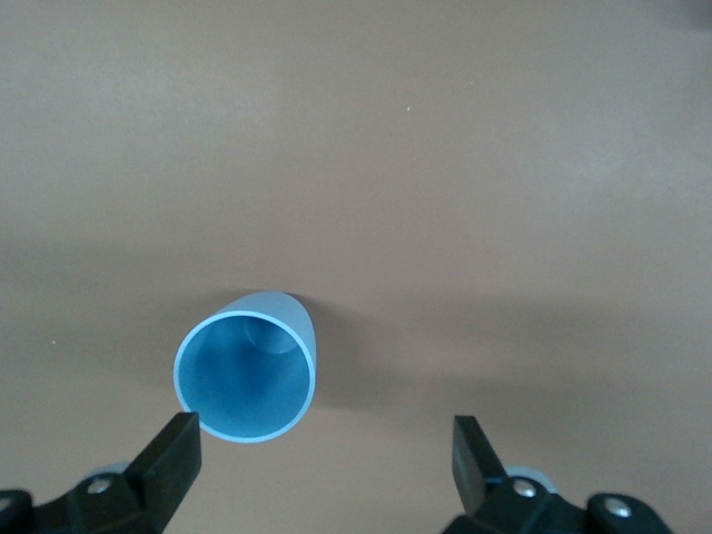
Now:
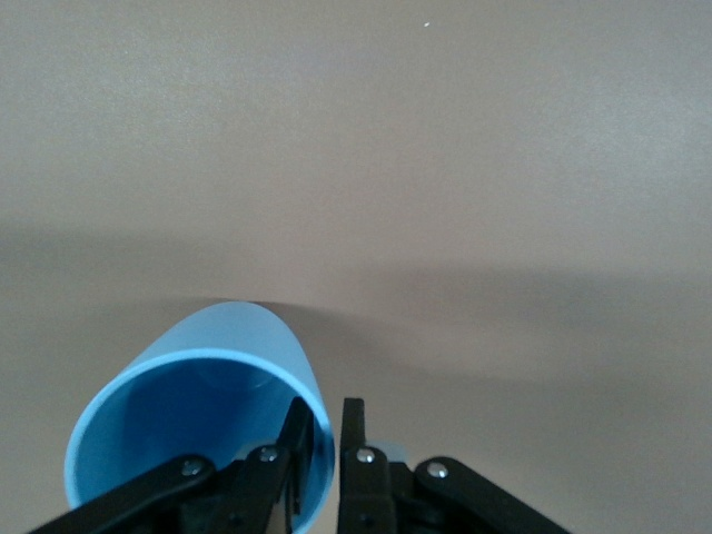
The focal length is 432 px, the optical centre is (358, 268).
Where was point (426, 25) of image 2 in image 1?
[408, 109]
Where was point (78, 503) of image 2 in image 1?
[187, 407]
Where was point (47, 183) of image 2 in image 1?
[144, 205]
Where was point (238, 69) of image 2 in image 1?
[281, 134]
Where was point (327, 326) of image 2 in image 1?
[334, 312]
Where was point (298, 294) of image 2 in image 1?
[315, 289]
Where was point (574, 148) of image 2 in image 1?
[507, 195]
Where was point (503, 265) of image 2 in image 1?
[458, 273]
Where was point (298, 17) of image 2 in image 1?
[323, 102]
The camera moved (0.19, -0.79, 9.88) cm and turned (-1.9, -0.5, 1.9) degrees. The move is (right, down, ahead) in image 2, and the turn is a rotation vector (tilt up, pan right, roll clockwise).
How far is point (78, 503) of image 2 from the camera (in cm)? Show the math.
Same point in image 1: (187, 407)
Lens distortion: small
Corrected for the turn = (187, 407) rotated by (1.9, 0.5, -1.9) degrees = (197, 396)
Disparity in x = 197 − 78 = 119 px
Pixels from centre = 197 − 358 = -161 px
Depth = (focal length × move right − pixels from centre × move ahead) ÷ disparity = (432 × 0.19 − (-161) × 9.88) ÷ 119 = (82.08 − (-1590.68)) ÷ 119 = 1672.76 ÷ 119 = 14.1 cm
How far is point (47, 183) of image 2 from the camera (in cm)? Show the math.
Same point in image 1: (144, 205)
Lens distortion: small
Corrected for the turn = (144, 205) rotated by (1.9, 0.5, -1.9) degrees = (145, 198)
Disparity in x = 145 − 47 = 98 px
Pixels from centre = 145 − 358 = -213 px
Depth = (focal length × move right − pixels from centre × move ahead) ÷ disparity = (432 × 0.19 − (-213) × 9.88) ÷ 98 = (82.08 − (-2104.44)) ÷ 98 = 2186.52 ÷ 98 = 22.3 cm
